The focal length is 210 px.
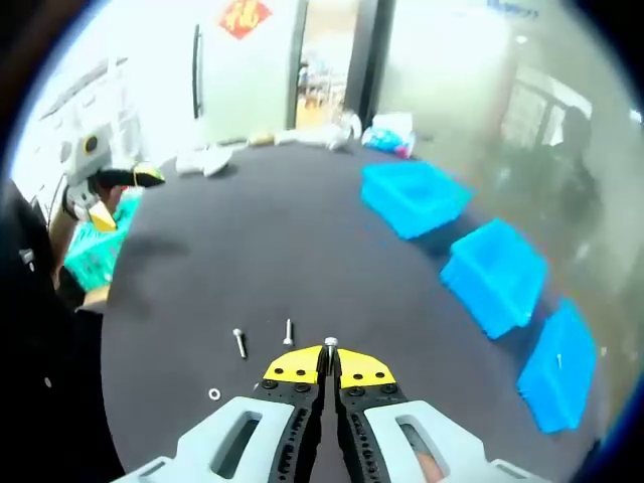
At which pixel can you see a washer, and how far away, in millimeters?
(214, 394), 121 millimeters

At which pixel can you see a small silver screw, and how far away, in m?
(330, 346), 0.115 m

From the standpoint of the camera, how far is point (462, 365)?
15.6 cm

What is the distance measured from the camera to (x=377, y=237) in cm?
27.3

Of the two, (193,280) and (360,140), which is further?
(360,140)

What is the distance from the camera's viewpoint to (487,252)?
10.60 inches

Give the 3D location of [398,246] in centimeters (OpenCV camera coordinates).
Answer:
(8.7, -0.3, 26.7)

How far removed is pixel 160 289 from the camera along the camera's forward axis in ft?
0.58

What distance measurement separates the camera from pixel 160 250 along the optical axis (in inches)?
8.46

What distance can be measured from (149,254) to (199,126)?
5.004ft

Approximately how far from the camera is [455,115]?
388mm

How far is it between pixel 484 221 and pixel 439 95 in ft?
1.16

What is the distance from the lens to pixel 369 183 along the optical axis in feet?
0.99

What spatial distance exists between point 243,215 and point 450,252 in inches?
11.67

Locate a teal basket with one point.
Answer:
(94, 250)

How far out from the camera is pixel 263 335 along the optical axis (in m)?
0.17

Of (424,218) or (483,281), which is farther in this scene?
(424,218)

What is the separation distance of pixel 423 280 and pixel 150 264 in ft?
1.11

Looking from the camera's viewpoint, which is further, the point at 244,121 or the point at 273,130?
the point at 273,130

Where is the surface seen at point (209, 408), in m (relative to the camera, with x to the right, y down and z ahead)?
(-0.096, 0.126, 0.112)
